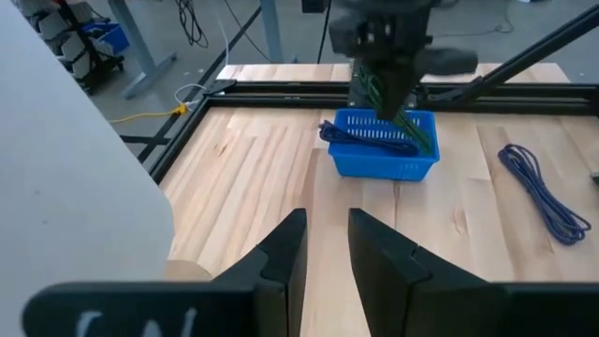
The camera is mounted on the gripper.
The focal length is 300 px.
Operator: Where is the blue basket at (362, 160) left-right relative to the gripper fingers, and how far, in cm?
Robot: right 7.5 centimeters
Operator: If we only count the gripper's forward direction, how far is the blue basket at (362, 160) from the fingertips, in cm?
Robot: 31.5 centimeters
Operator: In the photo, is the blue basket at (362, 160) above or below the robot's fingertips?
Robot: above
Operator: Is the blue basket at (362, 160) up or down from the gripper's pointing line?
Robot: down
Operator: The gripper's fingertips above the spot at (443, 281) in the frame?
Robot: yes
